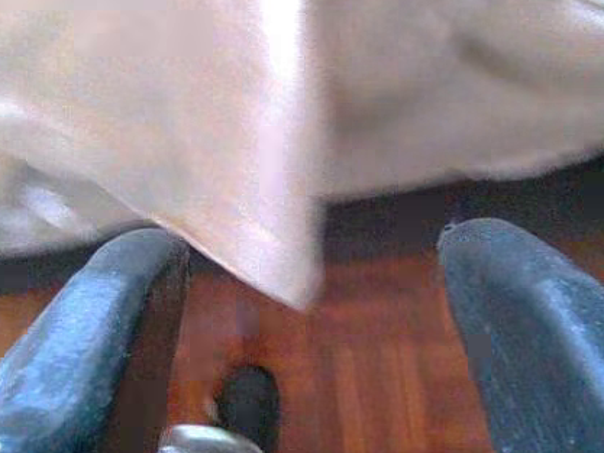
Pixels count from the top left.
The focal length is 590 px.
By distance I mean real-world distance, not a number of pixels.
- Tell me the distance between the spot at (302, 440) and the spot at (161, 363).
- About 0.649 m.
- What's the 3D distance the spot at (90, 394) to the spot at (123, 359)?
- About 0.006 m.
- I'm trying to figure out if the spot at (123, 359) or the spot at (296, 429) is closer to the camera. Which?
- The spot at (123, 359).
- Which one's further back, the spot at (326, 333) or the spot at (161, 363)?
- The spot at (326, 333).
